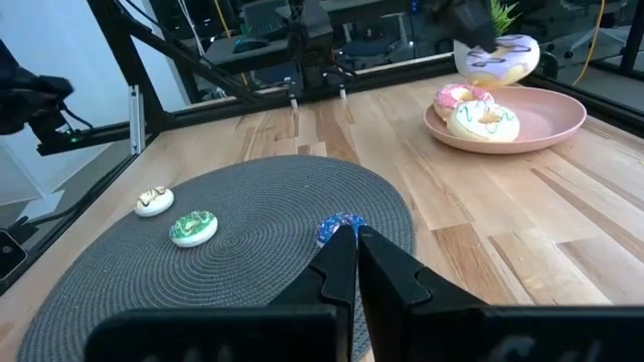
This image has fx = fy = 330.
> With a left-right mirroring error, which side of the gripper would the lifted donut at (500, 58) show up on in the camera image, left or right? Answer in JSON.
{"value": "left"}
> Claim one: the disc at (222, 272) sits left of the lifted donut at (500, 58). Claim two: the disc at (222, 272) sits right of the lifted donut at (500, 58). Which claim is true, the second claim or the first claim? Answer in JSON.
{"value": "the first claim"}
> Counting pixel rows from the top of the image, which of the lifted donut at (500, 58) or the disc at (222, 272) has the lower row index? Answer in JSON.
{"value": "the lifted donut"}
